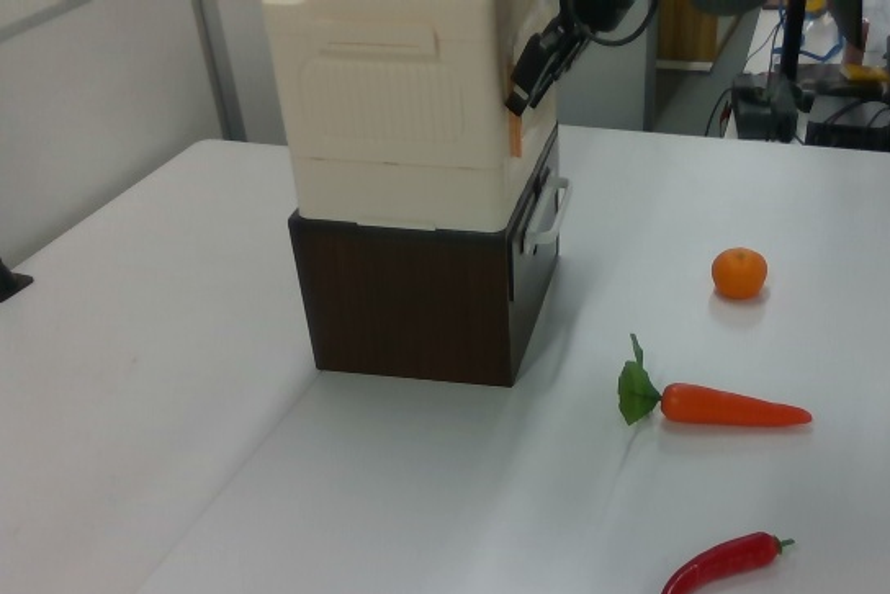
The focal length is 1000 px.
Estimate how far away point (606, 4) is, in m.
0.957
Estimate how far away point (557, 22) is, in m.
0.978
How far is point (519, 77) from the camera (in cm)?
100.9
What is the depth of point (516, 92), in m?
1.038
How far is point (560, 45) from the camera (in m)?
0.987
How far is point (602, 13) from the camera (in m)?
0.965
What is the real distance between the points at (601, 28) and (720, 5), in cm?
17.1
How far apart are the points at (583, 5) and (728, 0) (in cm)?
18.0
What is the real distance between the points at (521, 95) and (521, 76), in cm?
3.1
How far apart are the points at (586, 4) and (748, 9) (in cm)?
18.4
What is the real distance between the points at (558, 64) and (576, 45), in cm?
2.6
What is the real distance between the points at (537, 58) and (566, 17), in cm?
4.8
